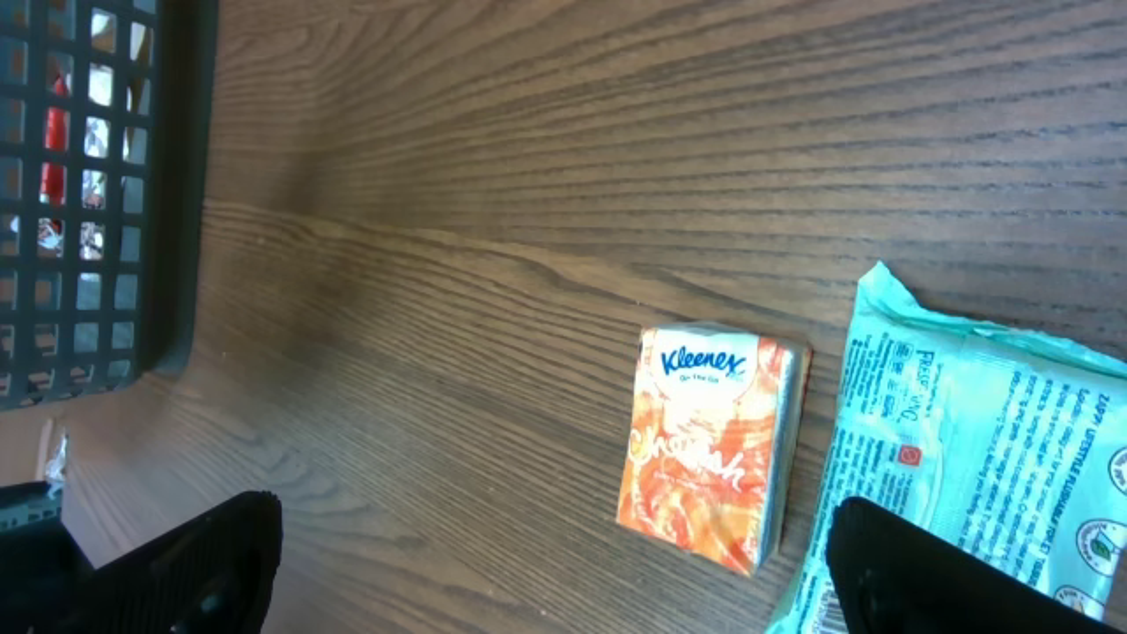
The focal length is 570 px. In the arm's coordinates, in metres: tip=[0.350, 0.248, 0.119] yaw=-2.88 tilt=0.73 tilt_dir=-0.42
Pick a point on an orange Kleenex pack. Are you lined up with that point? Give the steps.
Orange Kleenex pack: at (722, 375)
Going straight down, the gripper lands at: (742, 429)
Error right in the image ≈ -0.006 m
Error up in the image ≈ 0.016 m
Image right, in the arm's axes = (cos(yaw), sin(yaw)) = (cos(-2.88), sin(-2.88)) = (-0.966, -0.259)
Image up, in the arm's axes = (-sin(yaw), cos(yaw)) = (0.259, -0.966)
Move = error right × image right + error up × image up = -0.006 × (-0.966, -0.259) + 0.016 × (0.259, -0.966) = (0.010, -0.014) m
New position = tip + move = (0.350, 0.248) + (0.010, -0.014) = (0.360, 0.234) m
Length of the move = √(0.010² + (-0.014)²) = 0.017 m
Lined up (within 0.02 m)? 0.017 < 0.02, so yes
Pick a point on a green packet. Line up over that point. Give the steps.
Green packet: at (979, 442)
Going straight down, the gripper lands at: (742, 429)
Error right in the image ≈ 0.060 m
Error up in the image ≈ 0.004 m
Image right, in the arm's axes = (cos(yaw), sin(yaw)) = (cos(-2.88), sin(-2.88)) = (-0.966, -0.259)
Image up, in the arm's axes = (-sin(yaw), cos(yaw)) = (0.259, -0.966)
Move = error right × image right + error up × image up = 0.060 × (-0.966, -0.259) + 0.004 × (0.259, -0.966) = (-0.057, -0.019) m
New position = tip + move = (0.350, 0.248) + (-0.057, -0.019) = (0.293, 0.229) m
Length of the move = √((-0.057)² + (-0.019)²) = 0.060 m
Lined up to begin with (within 0.02 m)? 0.060 ≥ 0.02, so no
